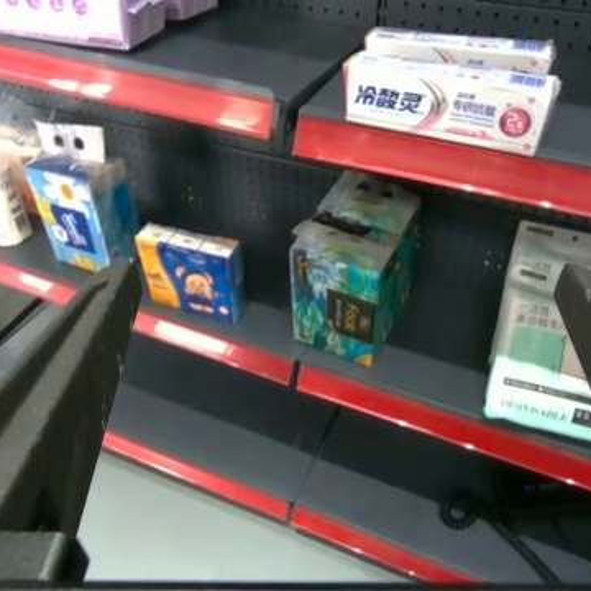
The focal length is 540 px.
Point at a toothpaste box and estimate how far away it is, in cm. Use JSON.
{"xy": [481, 107], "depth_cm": 48.5}
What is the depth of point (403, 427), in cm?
111.7
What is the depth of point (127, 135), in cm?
98.6
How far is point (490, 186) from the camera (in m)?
0.505
